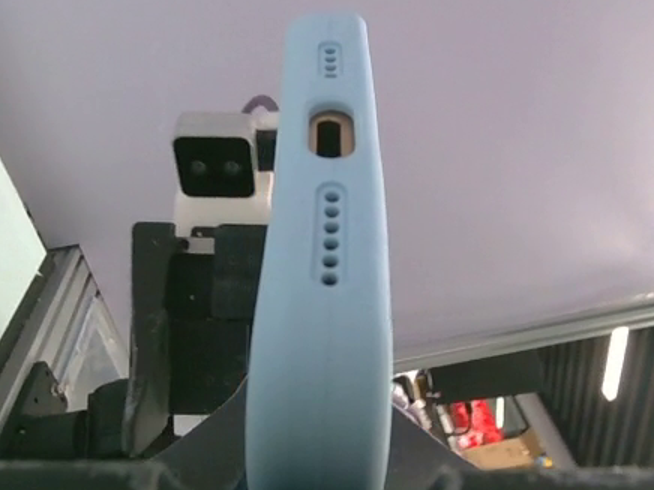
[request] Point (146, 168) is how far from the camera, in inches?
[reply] It's about 29.0 in away.
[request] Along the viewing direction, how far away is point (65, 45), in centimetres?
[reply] Somewhere near 65.1 cm.
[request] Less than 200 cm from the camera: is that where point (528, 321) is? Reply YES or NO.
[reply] YES
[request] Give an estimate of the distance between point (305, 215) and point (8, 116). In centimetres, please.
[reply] They're about 71.8 cm apart.
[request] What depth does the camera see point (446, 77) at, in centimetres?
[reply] Point (446, 77) sits about 72.6 cm away.
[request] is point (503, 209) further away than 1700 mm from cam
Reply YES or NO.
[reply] NO
